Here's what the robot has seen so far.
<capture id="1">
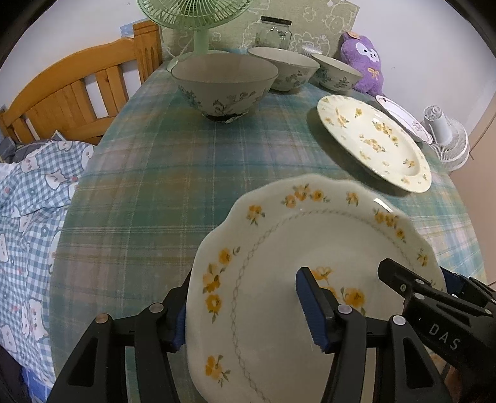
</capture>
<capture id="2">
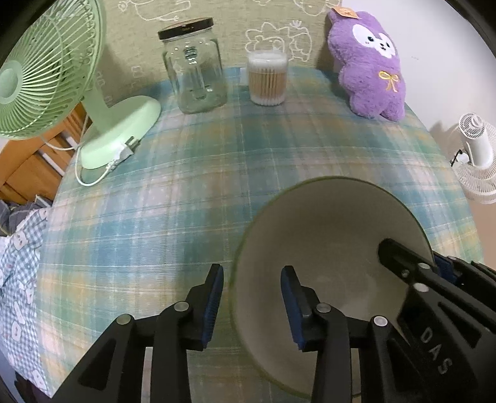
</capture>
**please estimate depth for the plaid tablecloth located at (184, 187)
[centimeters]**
20

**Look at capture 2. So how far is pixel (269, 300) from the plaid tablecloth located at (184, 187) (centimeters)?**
14

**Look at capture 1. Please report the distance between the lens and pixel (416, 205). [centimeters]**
20

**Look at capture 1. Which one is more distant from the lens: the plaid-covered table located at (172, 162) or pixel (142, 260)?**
plaid-covered table located at (172, 162)

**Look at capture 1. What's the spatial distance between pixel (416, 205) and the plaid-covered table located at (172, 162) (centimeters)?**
32

